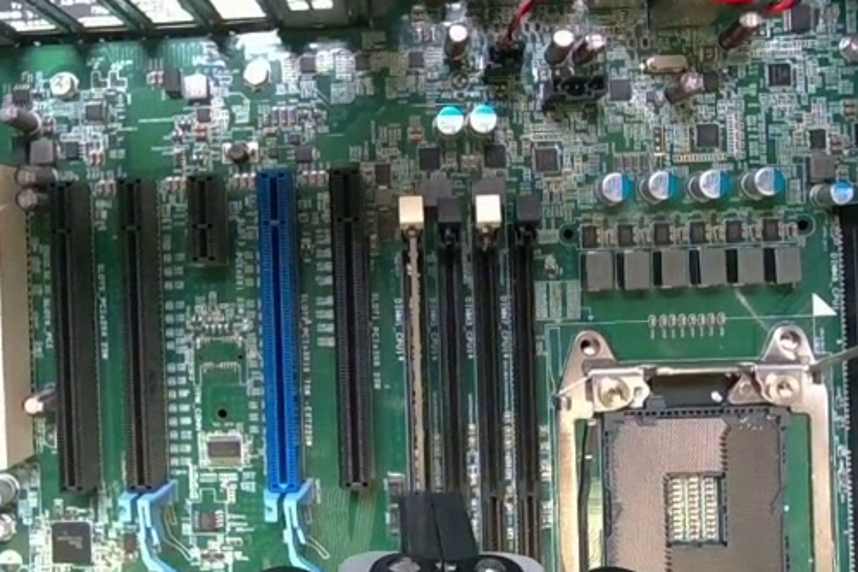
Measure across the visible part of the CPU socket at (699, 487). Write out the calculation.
True span ~ 7.7 cm
Opposite edges: (558, 491), (830, 484)
Span in pixels = sqrt((830 - 558)**2 + (491 - 484)**2) = 272 px
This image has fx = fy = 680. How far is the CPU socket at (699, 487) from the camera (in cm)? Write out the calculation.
Distance = focal length * true span / span in pixels = 680 * 7.7 / 272 = 19.2 cm
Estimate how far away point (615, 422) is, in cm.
19.3
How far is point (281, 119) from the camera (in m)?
0.199
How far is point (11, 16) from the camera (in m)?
0.185
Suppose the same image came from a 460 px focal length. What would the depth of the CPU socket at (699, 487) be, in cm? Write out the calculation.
Distance = focal length * true span / span in pixels = 460 * 7.7 / 272 = 13.0 cm
